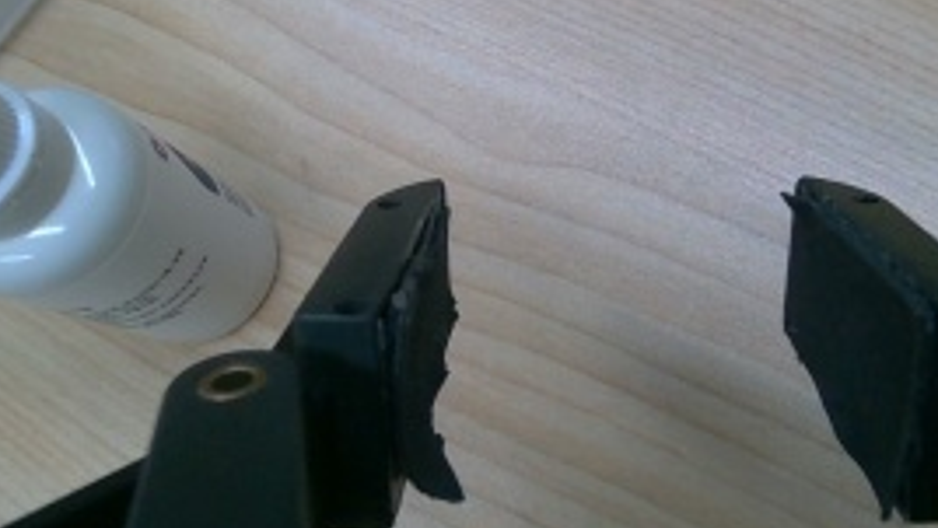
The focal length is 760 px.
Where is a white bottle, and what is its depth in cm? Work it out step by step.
Position in the image: (68, 215)
Edges: (11, 294), (65, 92)
Span in the image = sqrt((65 - 11)**2 + (294 - 92)**2) = 209 px
Real span ~ 2.8 cm
Depth = focal length * real span / span in the image = 760 * 2.8 / 209 = 10.2 cm
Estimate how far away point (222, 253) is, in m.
0.13
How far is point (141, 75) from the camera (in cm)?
16.7
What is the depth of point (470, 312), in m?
0.14
